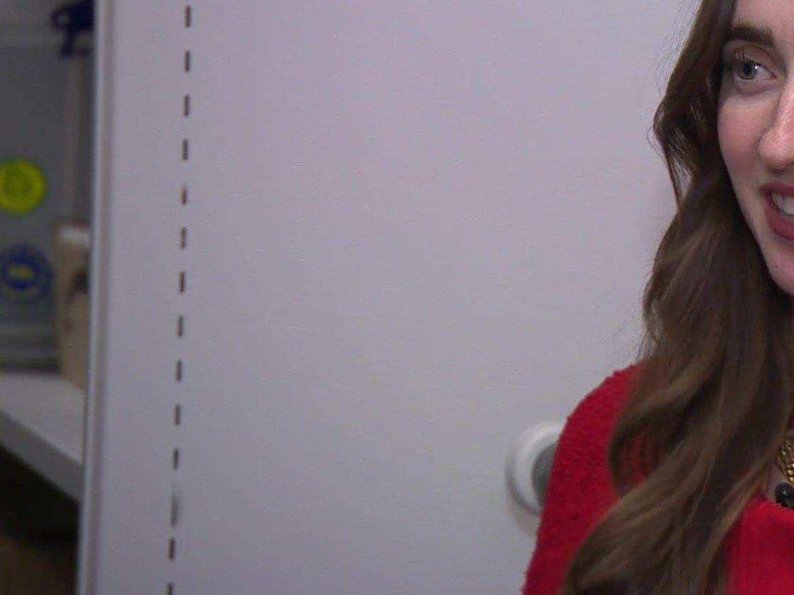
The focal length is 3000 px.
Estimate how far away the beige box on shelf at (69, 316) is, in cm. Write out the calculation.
Opposite edges: (71, 222), (69, 380)
Actual size ≈ 9.4 cm
Apparent size = √((71 − 69)² + (380 − 222)²) = 158 px
Distance from the camera = focal length × actual size / apparent size = 3000 × 9.4 / 158 = 178.5 cm
